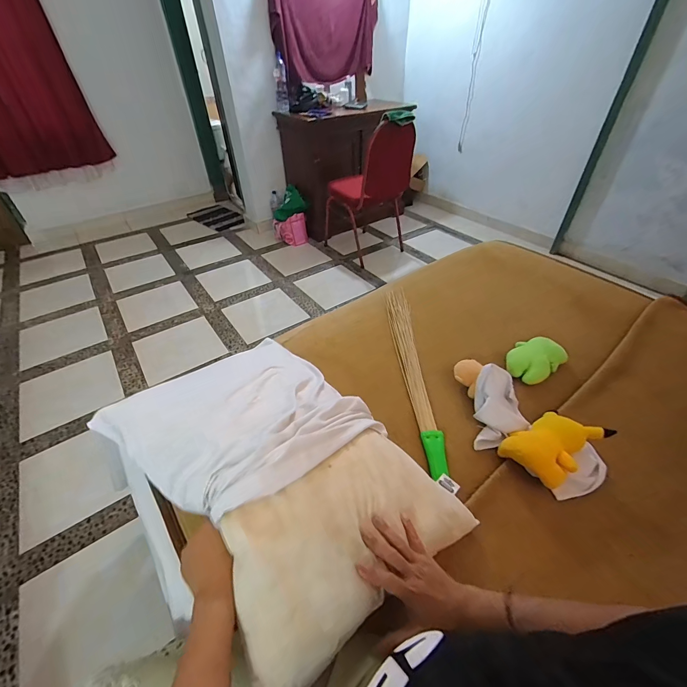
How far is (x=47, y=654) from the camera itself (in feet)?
3.070

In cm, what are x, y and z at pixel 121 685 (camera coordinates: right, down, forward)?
(-30.0, 46.2, 45.4)

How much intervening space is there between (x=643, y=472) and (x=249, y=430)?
0.740m

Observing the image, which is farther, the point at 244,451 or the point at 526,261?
the point at 526,261

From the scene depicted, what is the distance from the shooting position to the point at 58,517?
3.894 feet

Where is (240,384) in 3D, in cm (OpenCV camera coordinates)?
(-21.3, 8.5, 69.2)

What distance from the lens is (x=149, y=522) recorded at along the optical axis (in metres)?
0.649

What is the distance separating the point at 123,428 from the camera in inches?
25.04

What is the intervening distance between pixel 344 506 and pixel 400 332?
2.057 feet

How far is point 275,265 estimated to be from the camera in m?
2.658

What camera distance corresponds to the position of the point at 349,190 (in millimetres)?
2353

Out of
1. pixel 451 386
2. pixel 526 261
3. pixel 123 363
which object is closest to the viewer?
pixel 451 386

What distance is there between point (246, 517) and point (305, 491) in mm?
83

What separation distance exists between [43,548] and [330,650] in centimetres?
128.3

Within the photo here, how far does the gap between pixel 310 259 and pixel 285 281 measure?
0.412 meters

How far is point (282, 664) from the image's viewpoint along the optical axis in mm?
362

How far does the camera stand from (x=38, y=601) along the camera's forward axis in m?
1.011

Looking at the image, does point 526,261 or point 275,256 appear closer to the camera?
point 526,261

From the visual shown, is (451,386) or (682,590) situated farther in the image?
(451,386)

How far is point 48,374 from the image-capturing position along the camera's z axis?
1739mm

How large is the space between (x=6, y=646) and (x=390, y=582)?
4.056ft

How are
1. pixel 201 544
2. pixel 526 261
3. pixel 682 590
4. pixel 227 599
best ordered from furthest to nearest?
pixel 526 261 > pixel 682 590 > pixel 201 544 > pixel 227 599

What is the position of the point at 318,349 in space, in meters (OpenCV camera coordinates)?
(-0.074, 0.019, 0.976)
